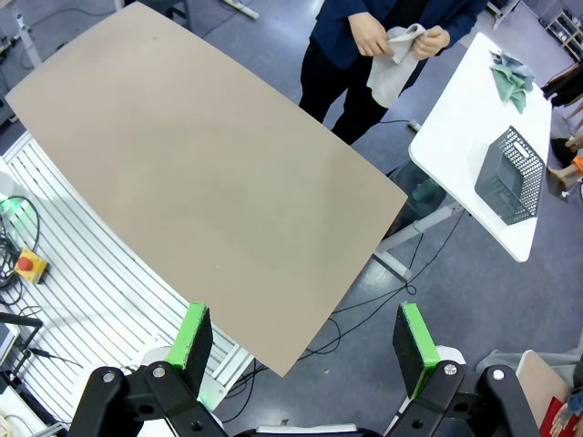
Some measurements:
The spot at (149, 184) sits 752 millimetres from the camera.
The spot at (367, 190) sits 883 millimetres from the camera.
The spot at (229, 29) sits 2122 millimetres from the camera.
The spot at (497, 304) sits 1920 millimetres from the camera.
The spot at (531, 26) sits 3821 millimetres from the camera.
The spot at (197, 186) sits 778 millimetres from the camera.
